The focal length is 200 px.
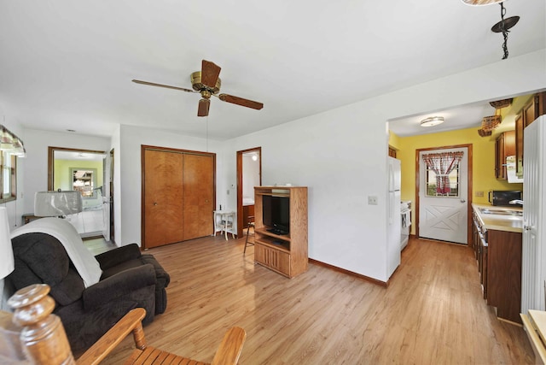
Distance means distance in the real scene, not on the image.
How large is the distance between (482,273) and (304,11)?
10.5 feet

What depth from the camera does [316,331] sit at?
1.84m

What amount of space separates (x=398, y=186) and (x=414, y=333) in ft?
6.41

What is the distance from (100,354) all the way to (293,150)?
3.19 metres

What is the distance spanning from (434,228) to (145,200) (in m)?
6.06

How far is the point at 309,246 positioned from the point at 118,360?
254 cm

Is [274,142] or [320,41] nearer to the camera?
[320,41]

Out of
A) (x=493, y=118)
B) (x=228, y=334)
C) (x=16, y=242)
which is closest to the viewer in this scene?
(x=228, y=334)

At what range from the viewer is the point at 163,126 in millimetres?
3809

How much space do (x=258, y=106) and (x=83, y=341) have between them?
2.53 metres

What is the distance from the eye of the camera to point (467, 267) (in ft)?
10.1

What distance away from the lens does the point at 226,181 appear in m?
5.14

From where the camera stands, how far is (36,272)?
1403mm

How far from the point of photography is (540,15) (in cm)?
136

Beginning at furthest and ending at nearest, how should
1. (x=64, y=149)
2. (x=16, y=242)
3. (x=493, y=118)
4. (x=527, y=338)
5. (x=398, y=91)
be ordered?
(x=64, y=149), (x=493, y=118), (x=398, y=91), (x=527, y=338), (x=16, y=242)

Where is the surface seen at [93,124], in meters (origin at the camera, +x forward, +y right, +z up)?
(3.64, -3.20, 1.03)

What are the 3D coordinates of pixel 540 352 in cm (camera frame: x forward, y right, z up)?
(83, 108, -69)

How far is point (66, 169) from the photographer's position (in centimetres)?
776

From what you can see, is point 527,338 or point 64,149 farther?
point 64,149

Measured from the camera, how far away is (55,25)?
1.39m

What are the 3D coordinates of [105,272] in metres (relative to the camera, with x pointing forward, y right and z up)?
(2.15, -1.77, -0.94)

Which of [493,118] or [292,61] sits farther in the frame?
[493,118]

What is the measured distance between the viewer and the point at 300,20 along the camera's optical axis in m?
1.39
